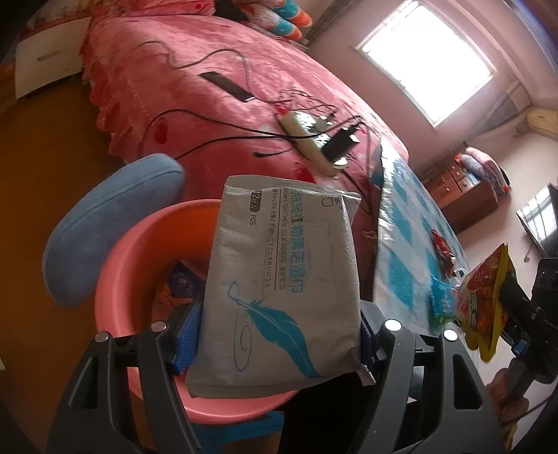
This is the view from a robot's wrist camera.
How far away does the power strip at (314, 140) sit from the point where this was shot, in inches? I'd estimate 16.2 inches.
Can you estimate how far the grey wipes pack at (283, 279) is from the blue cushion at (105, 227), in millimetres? Roughly 208 millimetres.
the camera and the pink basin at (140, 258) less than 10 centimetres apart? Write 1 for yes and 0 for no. 0
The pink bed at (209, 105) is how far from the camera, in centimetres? 34.5 centimetres or so.
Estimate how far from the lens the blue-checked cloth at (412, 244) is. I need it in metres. I'd say 0.272 metres.
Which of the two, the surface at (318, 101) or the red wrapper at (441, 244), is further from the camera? The surface at (318, 101) is the more distant one.
